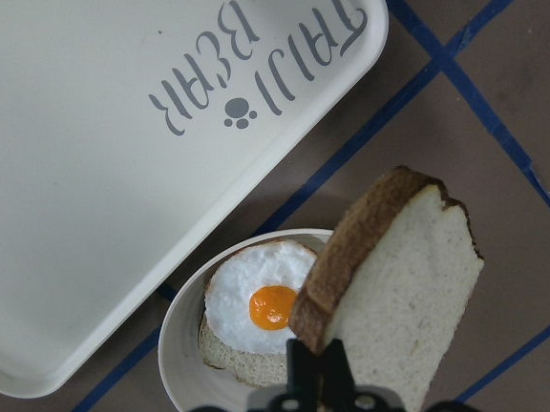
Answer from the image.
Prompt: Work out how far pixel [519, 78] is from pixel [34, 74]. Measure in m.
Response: Around 0.301 metres.

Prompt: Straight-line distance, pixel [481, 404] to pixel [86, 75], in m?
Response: Roughly 0.408 metres in a straight line.

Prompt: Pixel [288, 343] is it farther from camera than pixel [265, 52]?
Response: No

